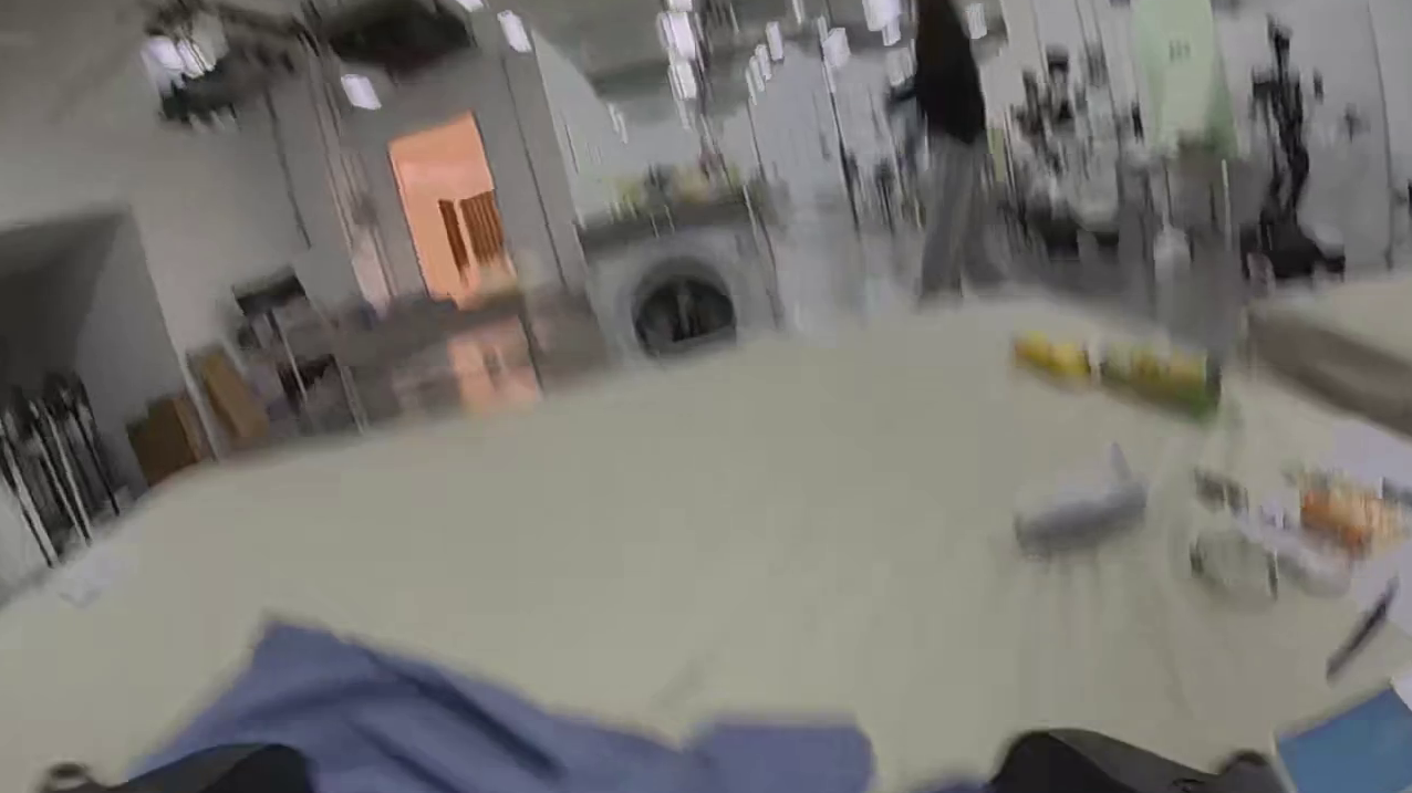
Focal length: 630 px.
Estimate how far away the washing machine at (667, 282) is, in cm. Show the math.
True span ≈ 63.7 cm
Edge pixels: (588, 297), (773, 264)
Span in the image = sqrt((773 - 588)^2 + (297 - 264)^2) = 188 px
Distance from the camera = focal length * true span / span in the image = 630 * 63.7 / 188 = 213.5 cm
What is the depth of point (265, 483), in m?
1.070
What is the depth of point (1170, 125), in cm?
361.8
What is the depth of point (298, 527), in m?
0.825
